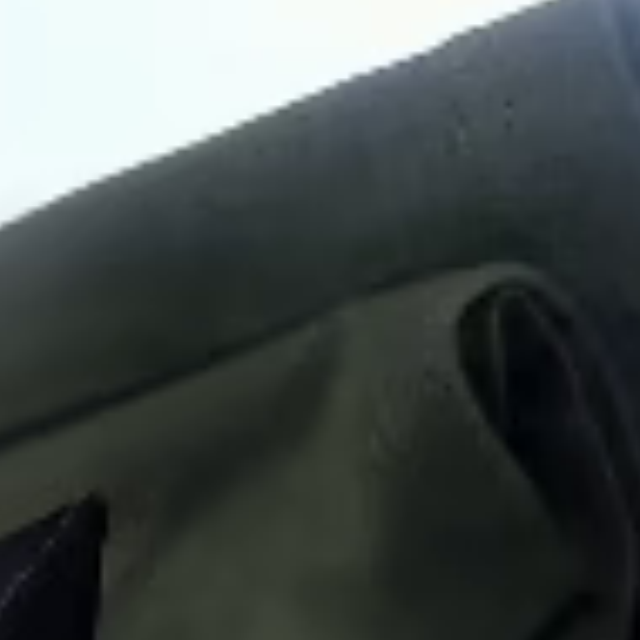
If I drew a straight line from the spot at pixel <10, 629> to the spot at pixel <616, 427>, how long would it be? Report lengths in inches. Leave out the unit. 3
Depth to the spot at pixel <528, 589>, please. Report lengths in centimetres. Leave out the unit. 20
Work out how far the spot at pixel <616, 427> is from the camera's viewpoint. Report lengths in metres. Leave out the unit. 0.19
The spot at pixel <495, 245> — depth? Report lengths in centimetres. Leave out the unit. 20
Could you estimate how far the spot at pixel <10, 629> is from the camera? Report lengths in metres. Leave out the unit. 0.15
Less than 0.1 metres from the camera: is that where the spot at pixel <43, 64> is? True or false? false
